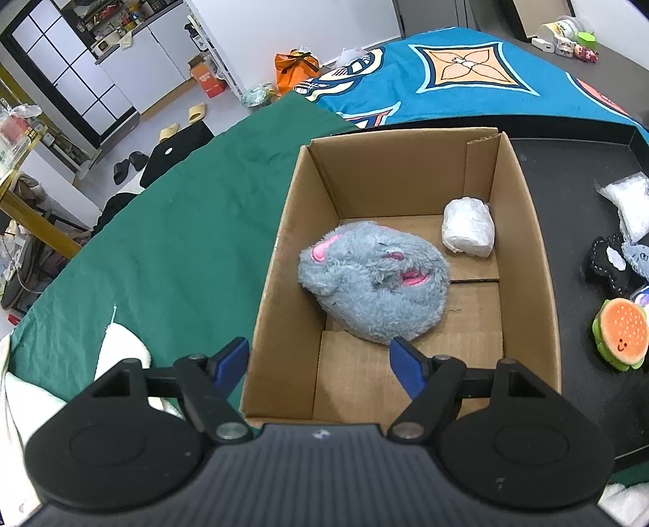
Input: I want to know how far the spot at pixel <321, 58> is from the camera.
A) 427 cm B) 121 cm C) 227 cm
Output: B
Input: I want to know how far the spot at pixel <338, 18> is from the camera.
A) 50 cm B) 107 cm C) 24 cm D) 11 cm
Output: B
Input: I want to know how far the spot at pixel <392, 496> is from the camera.
A) 3 cm B) 4 cm C) 9 cm D) 6 cm
Output: B
